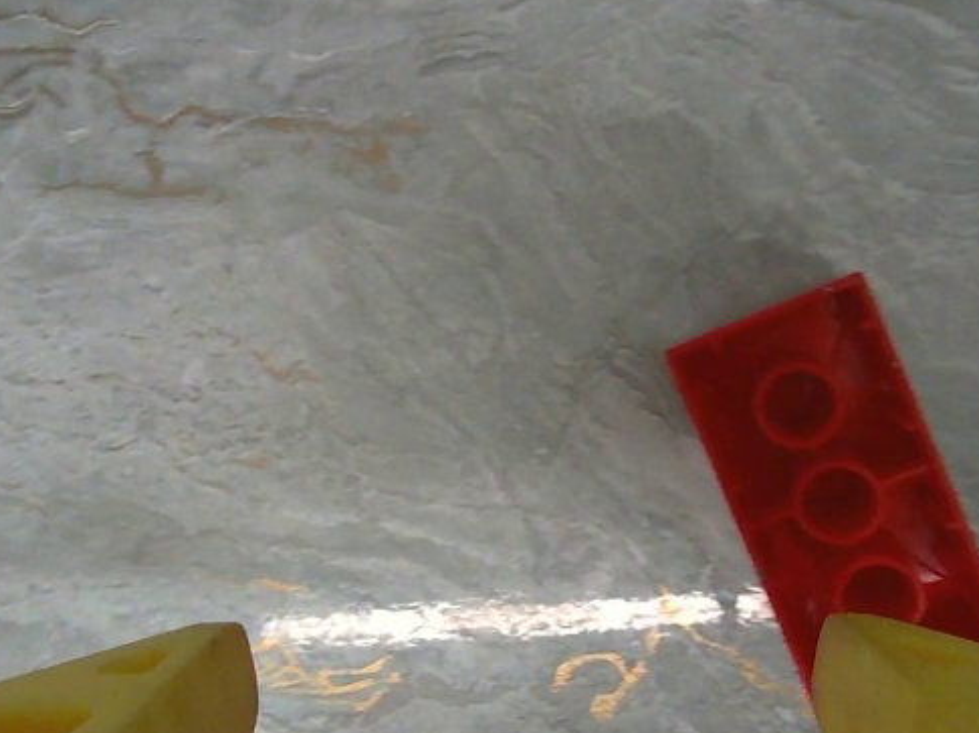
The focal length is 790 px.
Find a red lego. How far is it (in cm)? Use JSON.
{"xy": [796, 390], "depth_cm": 12.8}
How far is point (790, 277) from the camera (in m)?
0.140
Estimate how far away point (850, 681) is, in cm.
8.4
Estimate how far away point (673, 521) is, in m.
0.149
